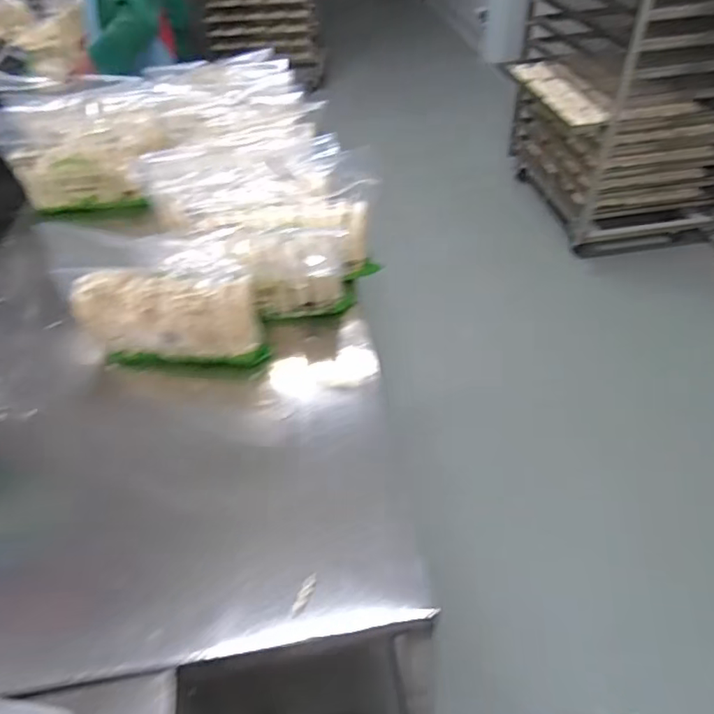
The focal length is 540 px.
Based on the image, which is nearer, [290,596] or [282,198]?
[290,596]

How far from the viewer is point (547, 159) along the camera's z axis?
2.497 metres

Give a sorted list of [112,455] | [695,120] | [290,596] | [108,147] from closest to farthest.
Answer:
[290,596], [112,455], [108,147], [695,120]

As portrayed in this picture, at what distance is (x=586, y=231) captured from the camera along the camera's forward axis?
7.223 ft

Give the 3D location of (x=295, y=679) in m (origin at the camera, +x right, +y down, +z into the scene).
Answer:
(-0.134, 0.699, 1.177)

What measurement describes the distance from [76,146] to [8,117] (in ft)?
0.592

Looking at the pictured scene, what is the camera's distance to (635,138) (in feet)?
6.517

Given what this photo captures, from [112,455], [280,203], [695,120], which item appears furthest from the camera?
[695,120]

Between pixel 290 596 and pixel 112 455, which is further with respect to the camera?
pixel 112 455

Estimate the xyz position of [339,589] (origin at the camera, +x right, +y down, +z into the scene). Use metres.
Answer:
(-0.021, 0.280, 0.653)

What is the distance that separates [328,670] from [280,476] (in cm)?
65.7

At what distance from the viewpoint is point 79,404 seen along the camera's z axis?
0.895 meters

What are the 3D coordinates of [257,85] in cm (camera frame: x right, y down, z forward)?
(-25.5, -69.6, 139.2)

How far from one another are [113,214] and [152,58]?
1.049 metres

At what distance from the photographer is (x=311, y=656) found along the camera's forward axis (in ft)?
3.959

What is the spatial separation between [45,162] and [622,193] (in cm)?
207.5

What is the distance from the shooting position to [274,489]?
31.13 inches

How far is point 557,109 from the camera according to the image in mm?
2019

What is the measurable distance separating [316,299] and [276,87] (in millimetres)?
745

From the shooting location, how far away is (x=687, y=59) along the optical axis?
6.584 ft

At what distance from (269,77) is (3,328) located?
2.931 ft

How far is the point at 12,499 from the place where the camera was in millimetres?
789

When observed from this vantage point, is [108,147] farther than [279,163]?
Yes
